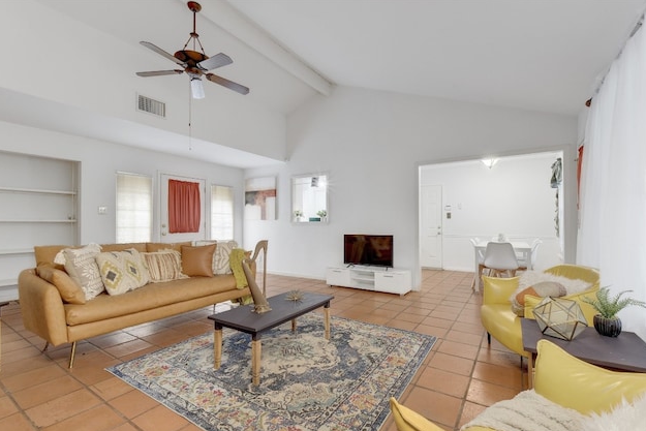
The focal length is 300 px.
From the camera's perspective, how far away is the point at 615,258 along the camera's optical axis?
2.04 metres

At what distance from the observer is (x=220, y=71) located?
4654mm

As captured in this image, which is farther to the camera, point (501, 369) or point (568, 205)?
point (568, 205)

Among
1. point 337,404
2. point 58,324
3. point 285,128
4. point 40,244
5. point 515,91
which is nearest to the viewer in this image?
point 337,404

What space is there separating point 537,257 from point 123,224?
8003mm

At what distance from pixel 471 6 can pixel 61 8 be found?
4.14 meters

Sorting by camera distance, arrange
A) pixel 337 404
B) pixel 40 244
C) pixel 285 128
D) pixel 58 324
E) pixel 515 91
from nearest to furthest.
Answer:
1. pixel 337 404
2. pixel 58 324
3. pixel 515 91
4. pixel 40 244
5. pixel 285 128

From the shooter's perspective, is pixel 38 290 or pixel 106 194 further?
pixel 106 194

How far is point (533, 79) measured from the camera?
9.93 ft

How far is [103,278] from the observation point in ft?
9.39

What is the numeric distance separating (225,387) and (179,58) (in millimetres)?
2815

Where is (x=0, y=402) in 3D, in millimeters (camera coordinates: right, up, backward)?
(-2116, -1227, -1947)

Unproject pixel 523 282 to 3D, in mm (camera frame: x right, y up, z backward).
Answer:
(1713, -575, -2582)

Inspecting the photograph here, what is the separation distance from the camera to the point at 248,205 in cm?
720

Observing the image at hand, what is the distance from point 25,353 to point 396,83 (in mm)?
5258

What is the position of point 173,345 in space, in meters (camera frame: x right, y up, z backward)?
(-1.42, -1.24, -2.83)

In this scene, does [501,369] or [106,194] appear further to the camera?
[106,194]

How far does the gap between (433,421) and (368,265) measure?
357 centimetres

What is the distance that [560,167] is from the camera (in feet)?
13.4

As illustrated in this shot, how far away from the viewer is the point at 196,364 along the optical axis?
96.7 inches

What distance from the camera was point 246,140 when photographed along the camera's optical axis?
5.58m

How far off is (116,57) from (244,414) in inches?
169

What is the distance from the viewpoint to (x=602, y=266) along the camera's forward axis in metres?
2.19
